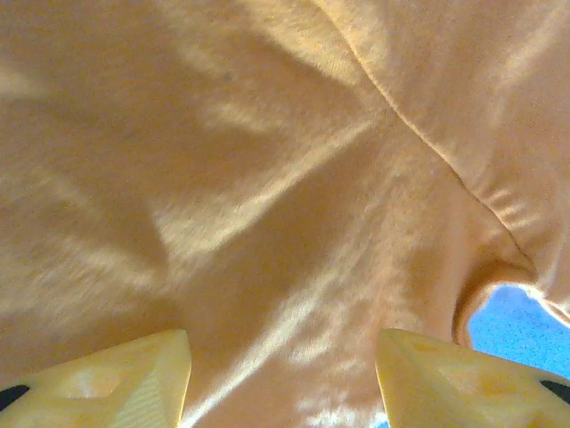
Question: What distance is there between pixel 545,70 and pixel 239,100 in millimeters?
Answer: 89 mm

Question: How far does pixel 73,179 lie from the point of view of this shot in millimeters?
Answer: 76 mm

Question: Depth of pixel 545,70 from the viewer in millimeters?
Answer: 99 mm

